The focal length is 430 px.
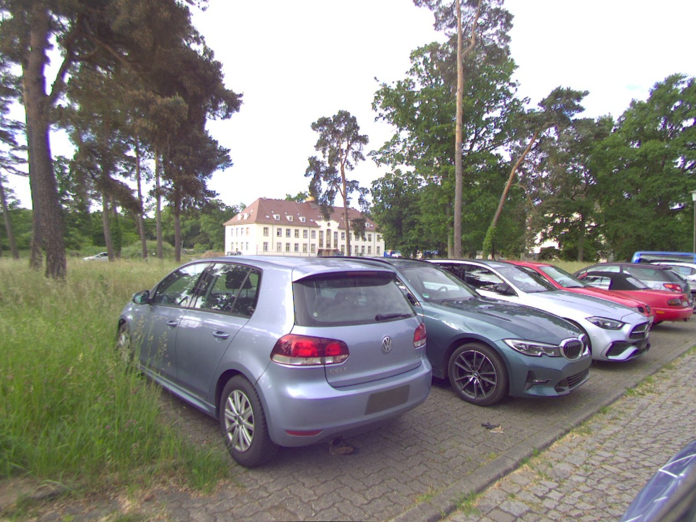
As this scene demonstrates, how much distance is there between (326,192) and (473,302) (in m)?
56.9

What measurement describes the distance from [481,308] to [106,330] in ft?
15.3

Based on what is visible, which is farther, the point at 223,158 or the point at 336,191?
the point at 336,191

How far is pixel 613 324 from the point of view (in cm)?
646

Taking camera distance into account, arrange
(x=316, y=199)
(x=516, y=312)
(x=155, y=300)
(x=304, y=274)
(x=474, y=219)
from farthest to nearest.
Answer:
(x=316, y=199) > (x=474, y=219) > (x=516, y=312) > (x=155, y=300) > (x=304, y=274)

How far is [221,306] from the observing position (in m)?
3.53

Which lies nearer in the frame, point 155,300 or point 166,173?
point 155,300

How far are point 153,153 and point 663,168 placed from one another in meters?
75.1

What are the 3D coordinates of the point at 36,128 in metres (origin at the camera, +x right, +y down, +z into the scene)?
(-4.25, -1.74, 5.66)

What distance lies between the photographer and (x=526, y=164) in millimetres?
50175

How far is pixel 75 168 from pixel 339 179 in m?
55.1

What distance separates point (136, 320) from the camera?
15.6 feet

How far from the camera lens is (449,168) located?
4973cm

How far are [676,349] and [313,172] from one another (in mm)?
55262

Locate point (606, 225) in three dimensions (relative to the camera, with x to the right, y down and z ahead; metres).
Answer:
(35.95, -4.76, 62.34)

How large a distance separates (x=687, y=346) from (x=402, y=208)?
70.6 metres

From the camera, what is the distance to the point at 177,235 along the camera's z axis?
45737mm

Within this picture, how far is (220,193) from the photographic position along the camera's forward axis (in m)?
50.4

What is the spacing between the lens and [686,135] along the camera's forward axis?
5894cm

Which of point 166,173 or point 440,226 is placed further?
point 440,226

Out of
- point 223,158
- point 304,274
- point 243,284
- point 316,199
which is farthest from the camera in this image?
point 316,199

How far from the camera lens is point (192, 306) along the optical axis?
384cm

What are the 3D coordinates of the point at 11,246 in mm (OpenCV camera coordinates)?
(-27996, -1140, 34450)
